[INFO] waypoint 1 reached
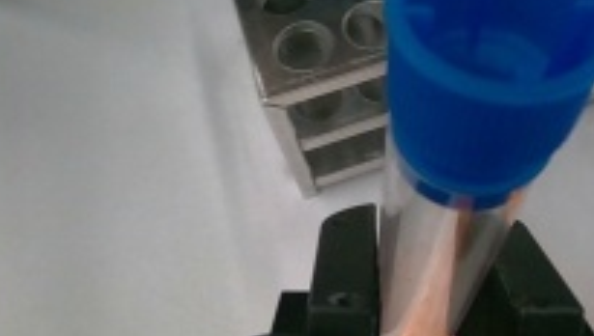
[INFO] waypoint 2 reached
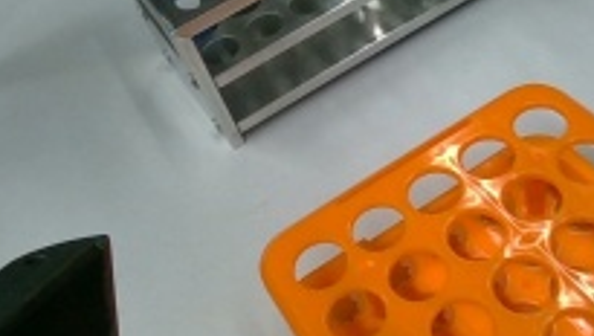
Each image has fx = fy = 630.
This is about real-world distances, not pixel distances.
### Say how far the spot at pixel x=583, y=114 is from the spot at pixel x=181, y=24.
about 6.3 inches

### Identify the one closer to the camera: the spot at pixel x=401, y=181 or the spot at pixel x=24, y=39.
the spot at pixel x=401, y=181

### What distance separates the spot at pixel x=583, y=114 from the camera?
about 8.2 inches

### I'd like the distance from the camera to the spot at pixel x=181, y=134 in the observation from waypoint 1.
about 11.4 inches

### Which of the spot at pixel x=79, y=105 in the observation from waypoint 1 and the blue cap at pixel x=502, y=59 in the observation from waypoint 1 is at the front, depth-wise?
the blue cap at pixel x=502, y=59 in the observation from waypoint 1

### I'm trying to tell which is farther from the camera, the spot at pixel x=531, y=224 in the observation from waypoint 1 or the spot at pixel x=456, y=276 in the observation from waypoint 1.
the spot at pixel x=531, y=224 in the observation from waypoint 1

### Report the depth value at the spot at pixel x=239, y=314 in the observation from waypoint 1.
about 9.6 inches

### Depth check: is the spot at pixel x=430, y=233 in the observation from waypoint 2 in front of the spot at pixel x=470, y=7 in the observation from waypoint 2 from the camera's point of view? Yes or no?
yes

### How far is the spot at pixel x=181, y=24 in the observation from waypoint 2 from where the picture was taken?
about 10.5 inches

